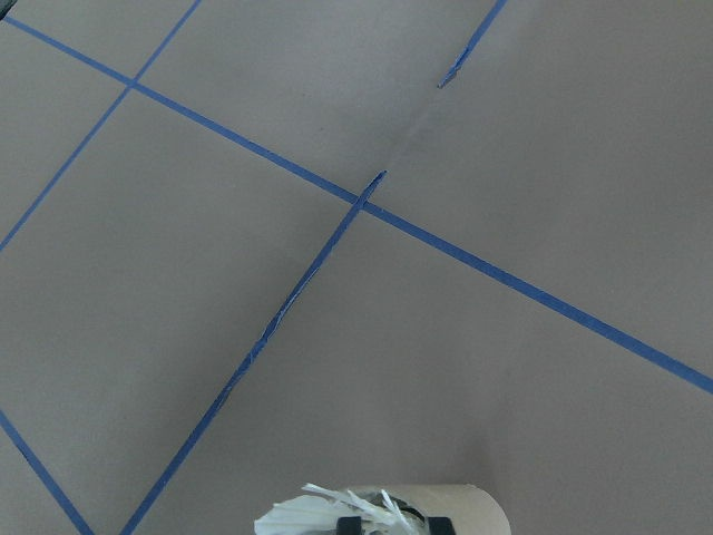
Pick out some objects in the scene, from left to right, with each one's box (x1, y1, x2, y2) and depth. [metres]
blue tape: [0, 410, 94, 535]; 0.526 m
blue tape: [4, 17, 131, 85]; 0.826 m
blue tape: [438, 0, 507, 88]; 0.536 m

